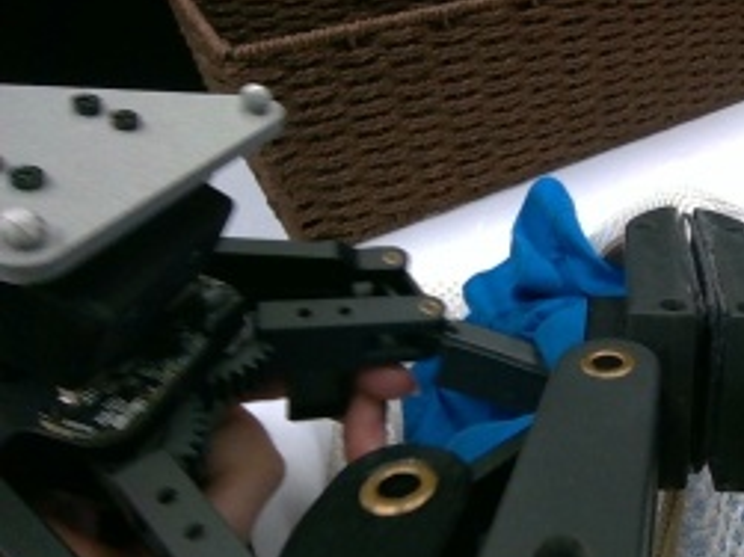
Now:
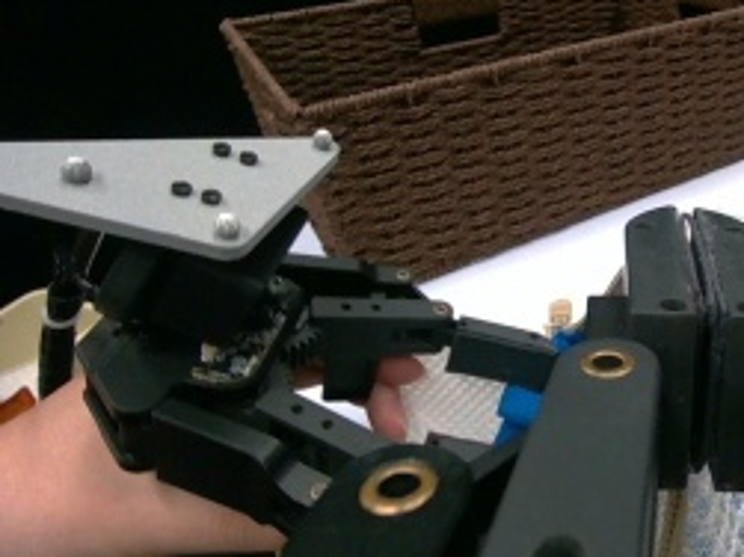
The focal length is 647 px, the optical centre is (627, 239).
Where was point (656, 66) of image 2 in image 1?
[618, 12]
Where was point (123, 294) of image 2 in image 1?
out of view
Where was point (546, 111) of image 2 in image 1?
[501, 57]
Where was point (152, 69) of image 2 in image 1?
[85, 13]
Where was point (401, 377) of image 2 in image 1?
moved
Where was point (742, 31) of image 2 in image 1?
out of view
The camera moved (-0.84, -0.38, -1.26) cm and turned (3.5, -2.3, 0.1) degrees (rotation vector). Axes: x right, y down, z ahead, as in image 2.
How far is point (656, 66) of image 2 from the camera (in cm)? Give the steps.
Match in image 1: (618, 12)
Lens distortion: small
Corrected for the turn = (618, 12) rotated by (-3.5, 2.3, -0.1) degrees = (644, 55)
Shift in x = 644 − 656 = -12 px
Pixels from centre = 644 − 627 = 17 px
Depth = (focal length × move right − pixels from centre × move ahead) ÷ shift = (647 × (-0.84) − 17 × (-1.26)) ÷ (-12) = (-543.48 − (-21.42)) ÷ (-12) = -522.06 ÷ (-12) = 43.5 cm
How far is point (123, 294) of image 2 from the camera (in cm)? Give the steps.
Match in image 1: out of view, so can't triangulate
Depth by eye ≈ 16.5 cm
